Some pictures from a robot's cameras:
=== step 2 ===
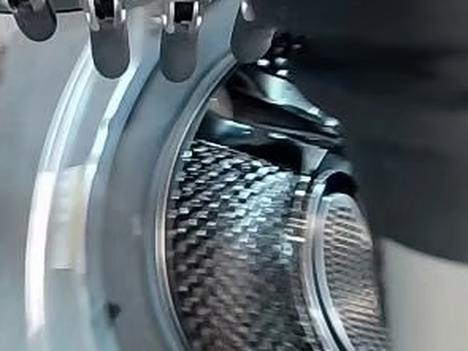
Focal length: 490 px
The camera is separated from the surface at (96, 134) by 415 millimeters.
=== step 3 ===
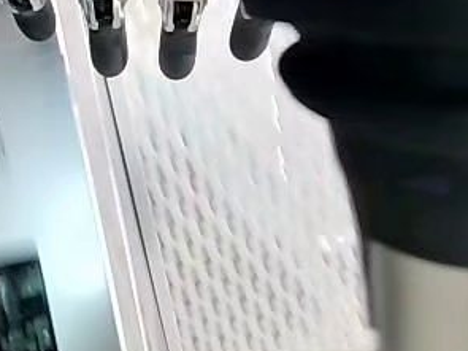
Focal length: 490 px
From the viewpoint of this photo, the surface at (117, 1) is 144 millimeters away.
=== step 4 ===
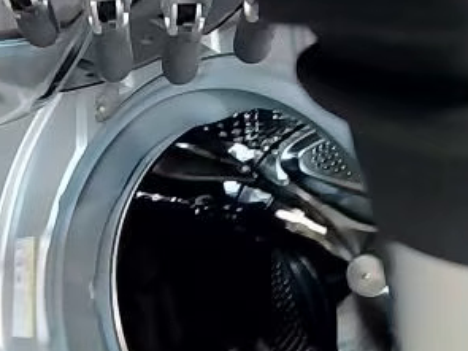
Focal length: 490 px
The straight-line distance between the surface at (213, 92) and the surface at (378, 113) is 385 millimeters.
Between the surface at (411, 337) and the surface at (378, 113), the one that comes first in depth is the surface at (378, 113).
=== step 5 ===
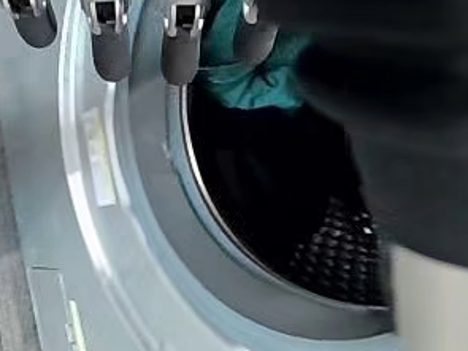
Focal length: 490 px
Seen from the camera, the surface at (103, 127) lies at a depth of 427 millimeters.
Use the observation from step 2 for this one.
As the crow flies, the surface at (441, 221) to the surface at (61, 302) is 371 millimeters.
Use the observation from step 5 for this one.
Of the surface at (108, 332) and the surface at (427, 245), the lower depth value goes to the surface at (427, 245).
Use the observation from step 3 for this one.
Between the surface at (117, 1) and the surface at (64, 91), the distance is 63 millimeters.
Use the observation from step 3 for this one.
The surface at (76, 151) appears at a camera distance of 198 millimeters.
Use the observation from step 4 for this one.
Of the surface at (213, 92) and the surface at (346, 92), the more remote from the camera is the surface at (213, 92).
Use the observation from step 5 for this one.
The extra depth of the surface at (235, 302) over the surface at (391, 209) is 293 millimeters.
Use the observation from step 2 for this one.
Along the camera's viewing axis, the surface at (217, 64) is 403 millimeters out.
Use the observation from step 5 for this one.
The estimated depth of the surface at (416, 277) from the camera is 81 millimeters.
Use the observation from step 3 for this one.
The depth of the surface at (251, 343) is 363 millimeters.
